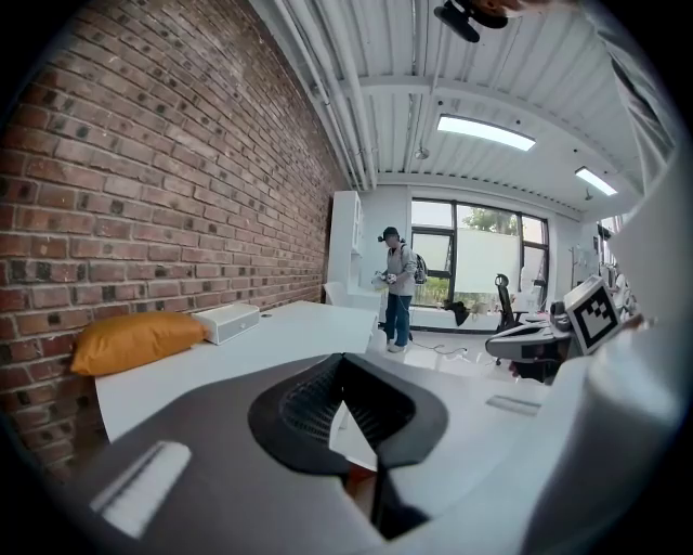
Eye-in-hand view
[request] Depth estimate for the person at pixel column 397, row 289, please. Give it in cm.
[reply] Looks like 186.6 cm.
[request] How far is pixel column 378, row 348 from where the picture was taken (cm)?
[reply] I'd estimate 117.9 cm.
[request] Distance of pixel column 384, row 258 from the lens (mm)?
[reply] About 2898 mm from the camera.
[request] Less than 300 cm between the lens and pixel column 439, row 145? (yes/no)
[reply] yes
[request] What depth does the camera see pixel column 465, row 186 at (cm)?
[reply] It's about 243.1 cm away.
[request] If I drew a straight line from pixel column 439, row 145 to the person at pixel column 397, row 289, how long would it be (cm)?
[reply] roughly 221.5 cm
